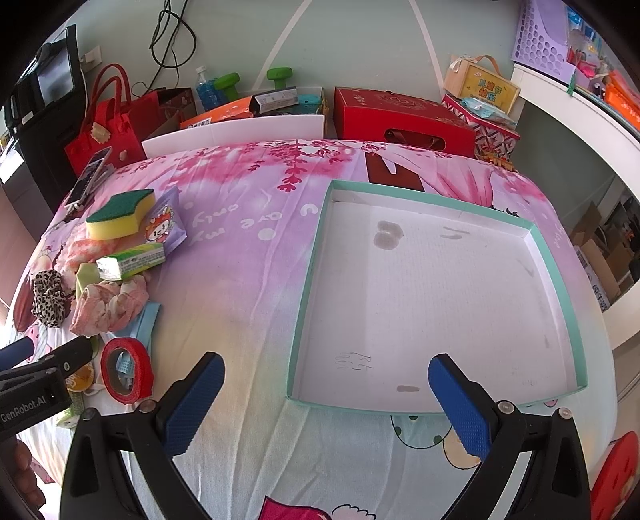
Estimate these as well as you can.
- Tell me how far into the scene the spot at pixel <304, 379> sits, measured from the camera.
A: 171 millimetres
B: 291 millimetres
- A
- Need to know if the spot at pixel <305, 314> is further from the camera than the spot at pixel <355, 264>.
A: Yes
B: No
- B
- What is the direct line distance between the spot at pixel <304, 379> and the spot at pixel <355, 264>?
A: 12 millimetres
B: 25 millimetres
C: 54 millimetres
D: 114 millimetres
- D
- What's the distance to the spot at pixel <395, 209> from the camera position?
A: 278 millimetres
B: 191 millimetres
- A
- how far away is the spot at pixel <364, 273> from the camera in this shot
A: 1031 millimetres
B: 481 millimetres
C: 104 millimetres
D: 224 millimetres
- D
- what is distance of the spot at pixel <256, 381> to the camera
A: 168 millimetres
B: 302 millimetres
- A
